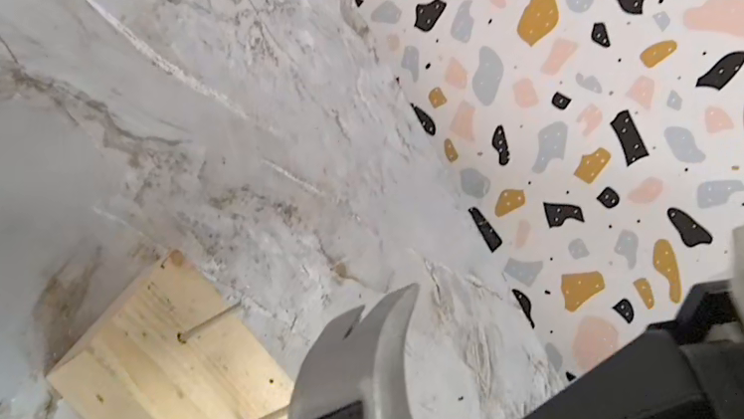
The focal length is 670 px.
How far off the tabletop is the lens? 28.9 cm
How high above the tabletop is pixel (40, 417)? 0.0 cm
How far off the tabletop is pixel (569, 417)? 22.0 cm
